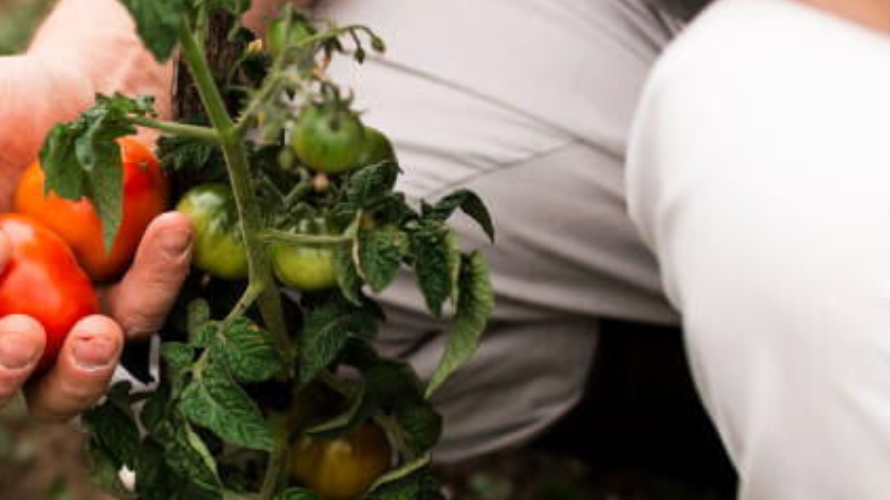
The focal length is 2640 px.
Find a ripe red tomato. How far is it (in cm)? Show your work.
Location: (32, 285)
Edges: (39, 368), (45, 226)
Apparent span = sqrt((45 - 39)^2 + (368 - 226)^2) = 142 px
Actual span: about 5.0 cm
Distance from the camera = focal length * actual span / apparent span = 2640 * 5.0 / 142 = 93.0 cm
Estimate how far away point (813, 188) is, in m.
0.823
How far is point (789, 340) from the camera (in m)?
0.829
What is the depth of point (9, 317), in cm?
91.9
